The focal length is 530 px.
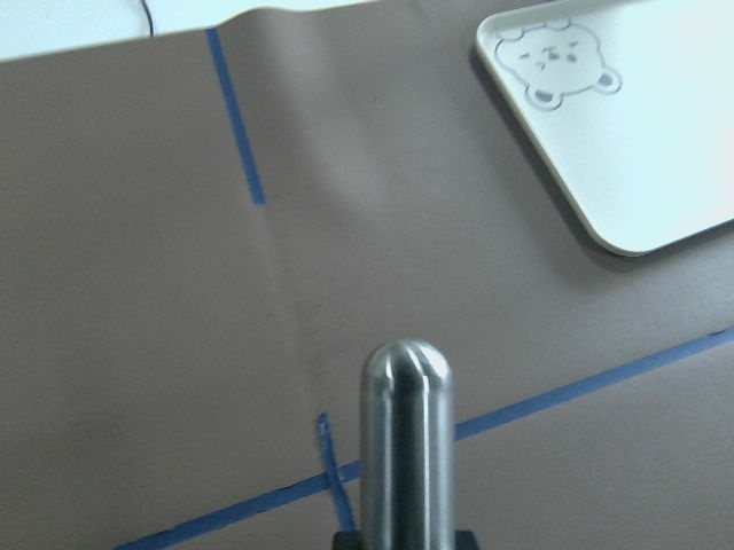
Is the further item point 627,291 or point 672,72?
point 672,72

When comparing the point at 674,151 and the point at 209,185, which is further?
the point at 674,151

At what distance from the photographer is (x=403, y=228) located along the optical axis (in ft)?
1.293

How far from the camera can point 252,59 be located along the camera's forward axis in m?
0.443

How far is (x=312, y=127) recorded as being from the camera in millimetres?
421

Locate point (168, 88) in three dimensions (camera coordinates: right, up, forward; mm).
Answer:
(-159, 151, 424)

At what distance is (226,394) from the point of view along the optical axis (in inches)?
13.17

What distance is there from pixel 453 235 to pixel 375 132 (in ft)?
0.351

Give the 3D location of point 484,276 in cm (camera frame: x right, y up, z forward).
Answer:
(8.5, 0.1, 38.7)

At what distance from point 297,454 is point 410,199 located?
20.0cm

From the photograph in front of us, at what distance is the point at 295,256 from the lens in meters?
0.378

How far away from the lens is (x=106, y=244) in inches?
14.42

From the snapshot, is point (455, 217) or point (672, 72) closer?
point (455, 217)

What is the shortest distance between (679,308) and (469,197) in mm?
177

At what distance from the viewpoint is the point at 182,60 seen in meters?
0.437

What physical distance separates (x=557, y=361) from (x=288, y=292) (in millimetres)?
192

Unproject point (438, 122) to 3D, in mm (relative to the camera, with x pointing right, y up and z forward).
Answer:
(59, 129, 441)

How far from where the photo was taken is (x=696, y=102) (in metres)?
0.485

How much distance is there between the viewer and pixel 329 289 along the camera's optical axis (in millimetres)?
369

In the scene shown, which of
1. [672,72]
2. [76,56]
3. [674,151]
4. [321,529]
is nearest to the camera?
[321,529]

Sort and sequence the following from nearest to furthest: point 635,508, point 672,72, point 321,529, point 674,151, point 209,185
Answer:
point 321,529 → point 635,508 → point 209,185 → point 674,151 → point 672,72

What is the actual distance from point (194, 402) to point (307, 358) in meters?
0.075

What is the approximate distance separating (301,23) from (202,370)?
31.2 cm
